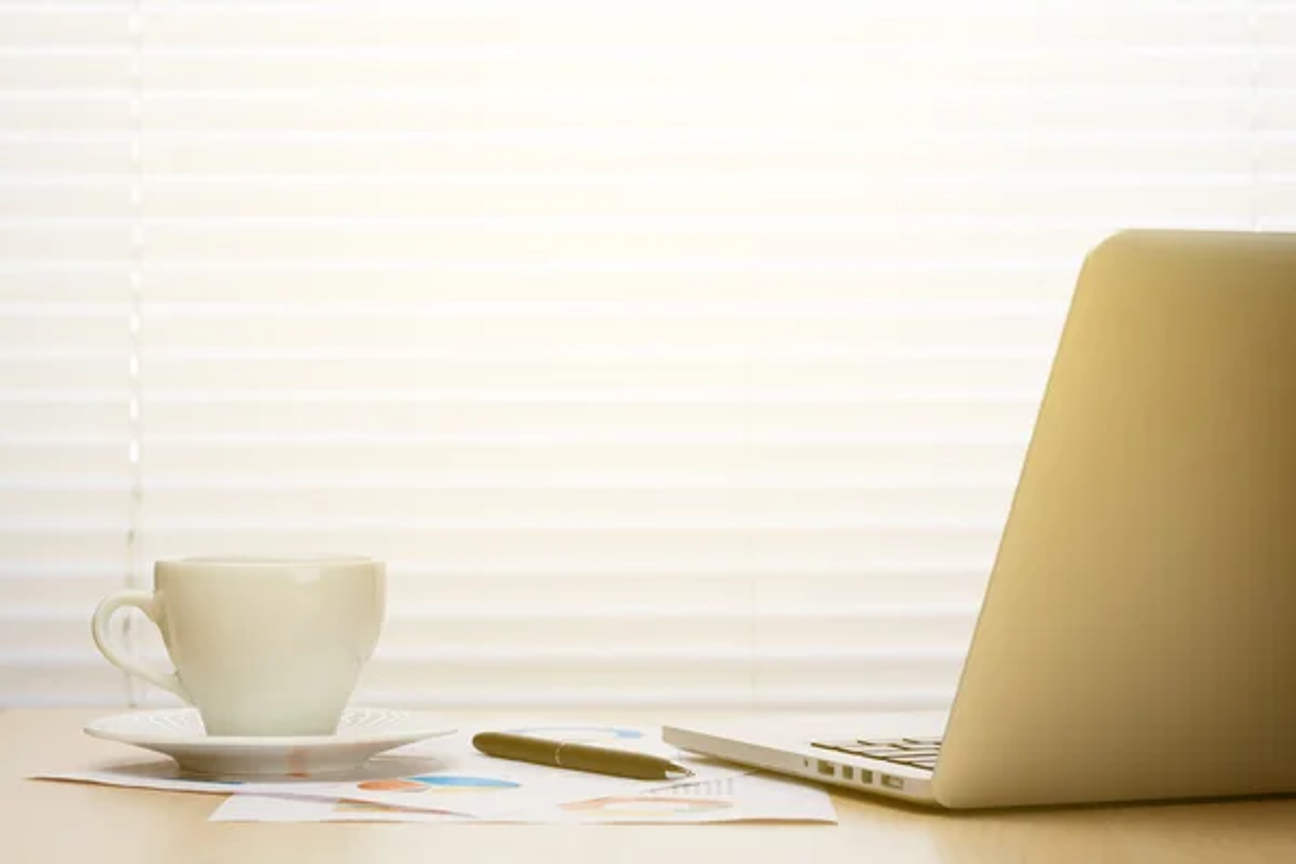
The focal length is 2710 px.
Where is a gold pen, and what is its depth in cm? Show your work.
Location: (579, 757)
Endpoints: (474, 741), (692, 774)
Apparent span = sqrt((692 - 474)^2 + (774 - 741)^2) = 220 px
Actual span: about 9.4 cm
Depth = focal length * actual span / apparent span = 2710 * 9.4 / 220 = 115.8 cm
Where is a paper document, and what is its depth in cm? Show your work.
Location: (575, 813)
Endpoints: (212, 817), (830, 800)
Apparent span = sqrt((830 - 212)^2 + (817 - 800)^2) = 618 px
Actual span: about 24.0 cm
Depth = focal length * actual span / apparent span = 2710 * 24.0 / 618 = 105.2 cm
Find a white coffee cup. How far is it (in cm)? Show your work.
Location: (258, 638)
Endpoints: (96, 638), (376, 636)
Apparent span = sqrt((376 - 96)^2 + (638 - 636)^2) = 280 px
Actual span: about 11.9 cm
Depth = focal length * actual span / apparent span = 2710 * 11.9 / 280 = 115.2 cm
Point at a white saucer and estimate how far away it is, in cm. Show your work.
Location: (268, 750)
Endpoints: (87, 733), (450, 733)
Apparent span = 450 - 87 = 363 px
Actual span: about 15.0 cm
Depth = focal length * actual span / apparent span = 2710 * 15.0 / 363 = 112.0 cm
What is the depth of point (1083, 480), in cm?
97.3
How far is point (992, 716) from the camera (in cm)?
98.9
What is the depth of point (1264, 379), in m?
0.993
